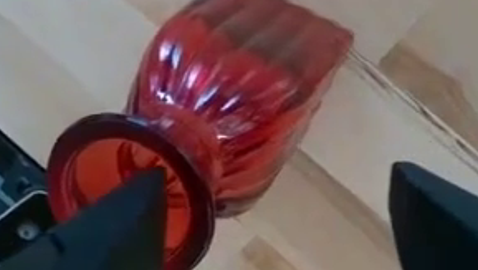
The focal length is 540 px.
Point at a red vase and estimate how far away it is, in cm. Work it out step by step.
Location: (243, 55)
Edges: (140, 66), (269, 185)
Apparent size = sqrt((269 - 140)^2 + (185 - 66)^2) = 176 px
Real size ≈ 4.5 cm
Distance = focal length * real size / apparent size = 540 * 4.5 / 176 = 13.8 cm
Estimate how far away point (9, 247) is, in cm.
21.8
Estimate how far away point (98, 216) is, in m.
0.079
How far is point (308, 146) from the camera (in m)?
0.210
